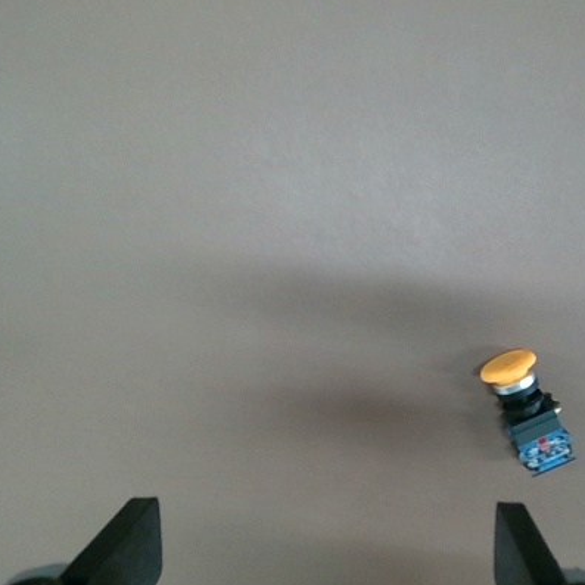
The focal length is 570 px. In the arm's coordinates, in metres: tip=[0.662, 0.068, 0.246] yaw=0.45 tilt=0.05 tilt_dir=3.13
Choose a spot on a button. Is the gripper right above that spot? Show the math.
Button: at (526, 410)
Going straight down, the gripper lands at: (368, 359)
Offset right in the image ≈ 0.107 m
Offset up in the image ≈ -0.031 m
Image right, in the arm's axes = (cos(yaw), sin(yaw)) = (cos(0.45), sin(0.45)) = (0.900, 0.435)
Image up, in the arm's axes = (-sin(yaw), cos(yaw)) = (-0.435, 0.900)
Move = offset right × image right + offset up × image up = 0.107 × (0.900, 0.435) + (-0.031) × (-0.435, 0.900) = (0.110, 0.019) m
Goal = tip + move = (0.662, 0.068) + (0.110, 0.019) = (0.772, 0.087) m
Distance to move = √(0.110² + 0.019²) = 0.112 m
Lined up (within 0.02 m)? 0.112 ≥ 0.02, so no
